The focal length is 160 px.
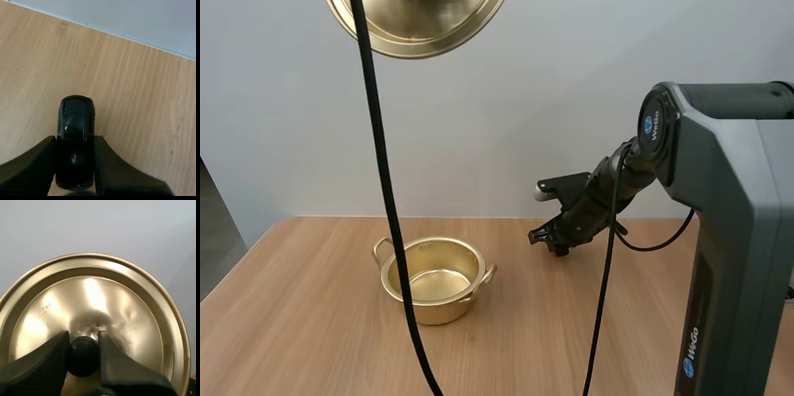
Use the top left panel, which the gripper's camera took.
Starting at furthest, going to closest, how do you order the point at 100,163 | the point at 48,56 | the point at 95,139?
the point at 48,56, the point at 95,139, the point at 100,163

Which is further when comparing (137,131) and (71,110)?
(137,131)

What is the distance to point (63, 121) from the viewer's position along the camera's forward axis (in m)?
0.11

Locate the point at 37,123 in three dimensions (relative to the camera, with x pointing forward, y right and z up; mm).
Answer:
(140, -54, -23)

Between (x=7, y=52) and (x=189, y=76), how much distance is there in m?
0.18

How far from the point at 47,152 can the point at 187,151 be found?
11.7 centimetres

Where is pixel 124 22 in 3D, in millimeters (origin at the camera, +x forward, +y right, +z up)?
(149, 24, 71)

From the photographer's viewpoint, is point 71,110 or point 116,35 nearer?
point 71,110

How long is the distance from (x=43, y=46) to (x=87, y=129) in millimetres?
105

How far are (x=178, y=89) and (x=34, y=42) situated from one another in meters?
0.15

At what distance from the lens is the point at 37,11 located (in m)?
0.17

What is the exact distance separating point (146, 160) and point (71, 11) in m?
0.16

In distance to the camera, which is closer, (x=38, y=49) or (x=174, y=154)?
(x=174, y=154)

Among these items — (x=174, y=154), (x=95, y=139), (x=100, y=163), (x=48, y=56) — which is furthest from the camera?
(x=48, y=56)

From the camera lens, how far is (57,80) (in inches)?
5.97

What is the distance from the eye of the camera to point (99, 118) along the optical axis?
0.14 metres

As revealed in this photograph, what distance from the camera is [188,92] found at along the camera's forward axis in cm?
15.2

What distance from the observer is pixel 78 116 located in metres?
0.11

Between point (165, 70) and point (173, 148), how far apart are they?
2.91 inches

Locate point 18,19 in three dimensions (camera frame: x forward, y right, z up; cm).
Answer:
(17.1, -8.7, 8.7)

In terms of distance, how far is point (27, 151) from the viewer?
3.40 inches

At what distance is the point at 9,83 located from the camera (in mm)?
150

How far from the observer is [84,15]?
0.16 meters
